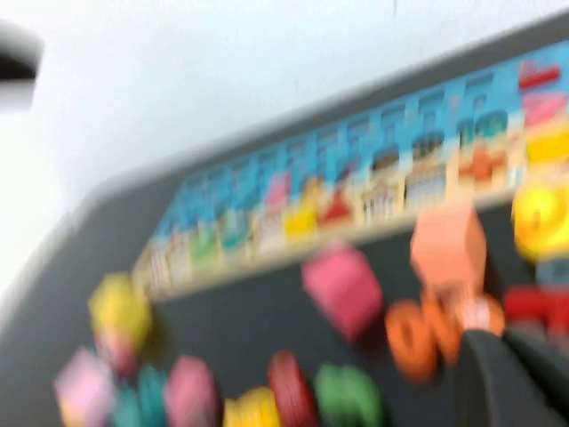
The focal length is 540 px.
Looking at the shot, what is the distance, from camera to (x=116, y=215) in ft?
2.051

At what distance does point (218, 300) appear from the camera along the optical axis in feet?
1.348

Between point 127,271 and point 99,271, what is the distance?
50mm

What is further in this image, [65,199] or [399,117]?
[65,199]

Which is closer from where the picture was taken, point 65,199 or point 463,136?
point 463,136

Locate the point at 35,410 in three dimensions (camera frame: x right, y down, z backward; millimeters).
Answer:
(-191, 151, -427)

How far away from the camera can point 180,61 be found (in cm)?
60.4

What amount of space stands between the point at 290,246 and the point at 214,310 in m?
0.075

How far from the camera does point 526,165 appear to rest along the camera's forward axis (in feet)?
1.105

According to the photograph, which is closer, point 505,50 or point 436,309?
point 436,309

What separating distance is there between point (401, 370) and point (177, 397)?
0.145 metres

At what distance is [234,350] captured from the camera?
1.193ft

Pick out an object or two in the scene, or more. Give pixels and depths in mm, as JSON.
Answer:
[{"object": "loose orange number", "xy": [411, 336], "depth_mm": 290}]

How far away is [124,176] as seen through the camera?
712 millimetres

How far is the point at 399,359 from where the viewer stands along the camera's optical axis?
287 mm

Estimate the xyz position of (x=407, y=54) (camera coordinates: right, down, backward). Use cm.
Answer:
(12.5, -15.9, -51.9)

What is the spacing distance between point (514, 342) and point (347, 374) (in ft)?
0.657

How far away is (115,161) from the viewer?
2.398ft
